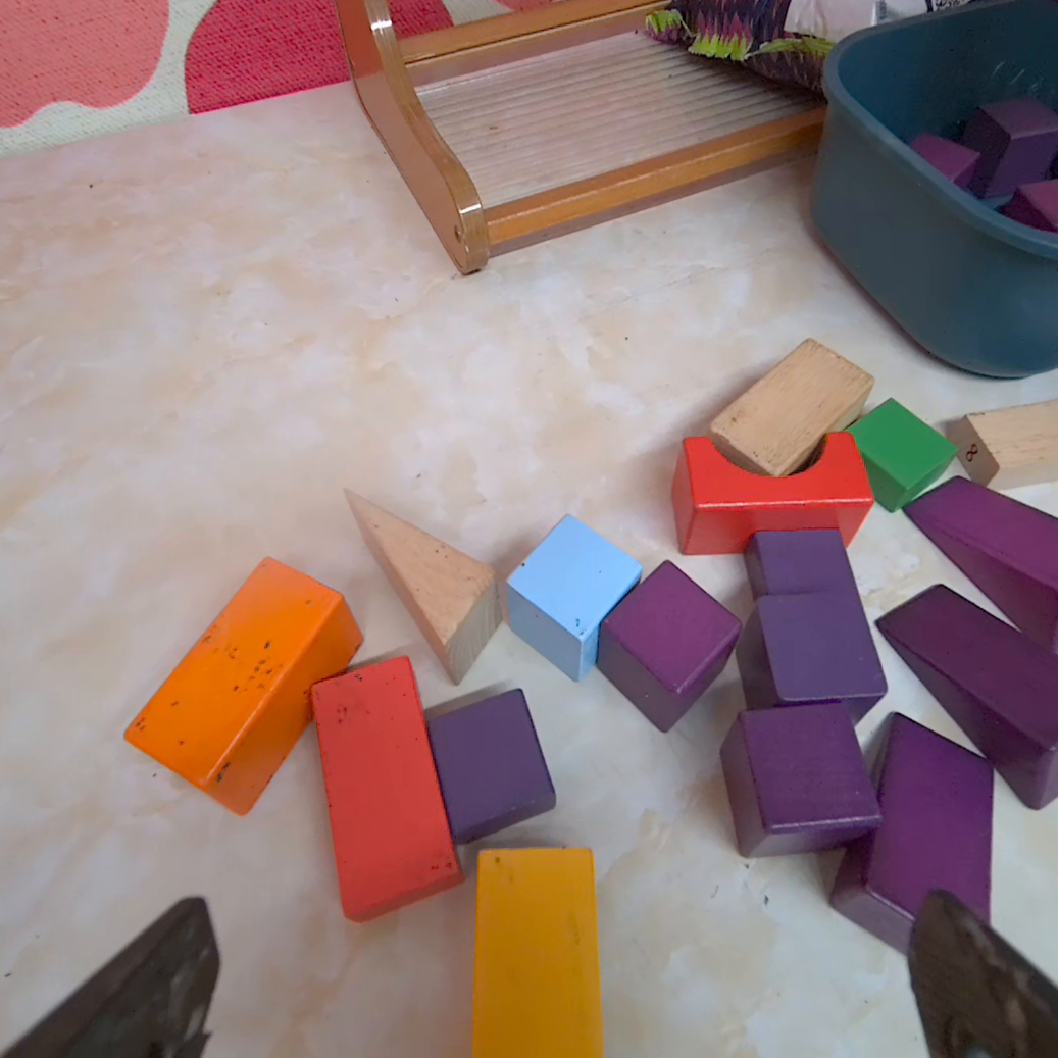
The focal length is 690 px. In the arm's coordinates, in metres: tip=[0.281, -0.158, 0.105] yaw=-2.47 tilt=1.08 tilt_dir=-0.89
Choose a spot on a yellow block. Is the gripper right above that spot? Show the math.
Yellow block: at (536, 1015)
Spot straight below the gripper: (559, 973)
Gap right in the picture ≈ -0.005 m
Gap up in the picture ≈ -0.008 m
Picture right, in the arm's axes = (cos(yaw), sin(yaw)) = (cos(-2.47), sin(-2.47)) = (-0.783, -0.622)
Picture up, in the arm's axes = (-sin(yaw), cos(yaw)) = (0.622, -0.783)
Move = gap right * picture right + gap up * picture up = -0.005 * (-0.783, -0.622) + (-0.008) * (0.622, -0.783) = (-0.001, 0.009) m
Target = tip + move = (0.281, -0.158) + (-0.001, 0.009) = (0.280, -0.149) m
Length of the move = sqrt((-0.001)^2 + 0.009^2) = 0.009 m
Lined up (within 0.02 m)? 0.009 < 0.02, so yes
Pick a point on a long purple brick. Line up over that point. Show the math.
Long purple brick: at (1031, 709)
Spot straight below the gripper: (559, 973)
Gap right in the picture ≈ 0.132 m
Gap up in the picture ≈ 0.059 m
Picture right, in the arm's axes = (cos(yaw), sin(yaw)) = (cos(-2.47), sin(-2.47)) = (-0.783, -0.622)
Picture up, in the arm's axes = (-sin(yaw), cos(yaw)) = (0.622, -0.783)
Move = gap right * picture right + gap up * picture up = 0.132 * (-0.783, -0.622) + 0.059 * (0.622, -0.783) = (-0.067, -0.128) m
Target = tip + move = (0.281, -0.158) + (-0.067, -0.128) = (0.214, -0.286) m
Length of the move = sqrt((-0.067)^2 + (-0.128)^2) = 0.144 m
Lined up before the move (within 0.02 m)? 0.144 >= 0.02, so no
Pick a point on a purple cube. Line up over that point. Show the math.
Purple cube: at (929, 849)
Spot straight below the gripper: (559, 973)
Gap right in the picture ≈ 0.094 m
Gap up in the picture ≈ 0.025 m
Picture right, in the arm's axes = (cos(yaw), sin(yaw)) = (cos(-2.47), sin(-2.47)) = (-0.783, -0.622)
Picture up, in the arm's axes = (-sin(yaw), cos(yaw)) = (0.622, -0.783)
Move = gap right * picture right + gap up * picture up = 0.094 * (-0.783, -0.622) + 0.025 * (0.622, -0.783) = (-0.058, -0.078) m
Target = tip + move = (0.281, -0.158) + (-0.058, -0.078) = (0.223, -0.236) m
Length of the move = sqrt((-0.058)^2 + (-0.078)^2) = 0.097 m
Lined up before the move (within 0.02 m)? 0.097 >= 0.02, so no
